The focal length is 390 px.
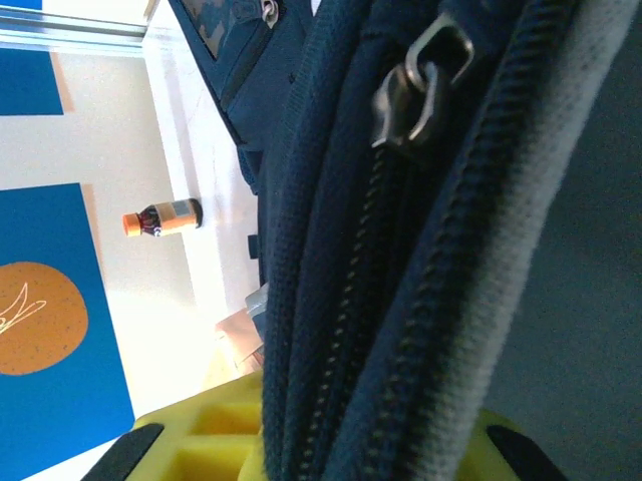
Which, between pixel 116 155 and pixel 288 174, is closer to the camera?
pixel 288 174

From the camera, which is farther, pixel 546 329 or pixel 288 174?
pixel 546 329

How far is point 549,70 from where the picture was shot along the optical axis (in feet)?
0.150

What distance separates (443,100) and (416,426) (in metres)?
0.043

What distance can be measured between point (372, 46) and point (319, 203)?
26 mm

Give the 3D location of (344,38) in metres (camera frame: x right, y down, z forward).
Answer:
(0.004, -0.032, 0.063)

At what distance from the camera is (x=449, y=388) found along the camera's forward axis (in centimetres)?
4.6

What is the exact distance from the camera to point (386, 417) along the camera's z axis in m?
0.047

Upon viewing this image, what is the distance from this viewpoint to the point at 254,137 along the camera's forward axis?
0.253 m

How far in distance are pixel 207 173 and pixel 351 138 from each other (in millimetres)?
493

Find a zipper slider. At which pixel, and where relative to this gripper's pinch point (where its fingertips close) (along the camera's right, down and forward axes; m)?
(416, 90), offset (0.013, -0.056, -0.037)

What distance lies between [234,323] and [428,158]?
0.404 m

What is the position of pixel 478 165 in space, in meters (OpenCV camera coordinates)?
(0.020, -0.009, 0.048)

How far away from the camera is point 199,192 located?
56.1 cm

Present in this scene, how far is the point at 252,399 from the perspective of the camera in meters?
0.073

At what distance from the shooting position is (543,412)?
20.5 cm

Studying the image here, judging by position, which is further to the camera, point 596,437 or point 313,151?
point 596,437

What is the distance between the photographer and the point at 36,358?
567mm

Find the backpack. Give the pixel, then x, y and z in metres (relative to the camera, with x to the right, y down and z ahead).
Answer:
(331, 302), at (0.002, 0.010, 0.059)
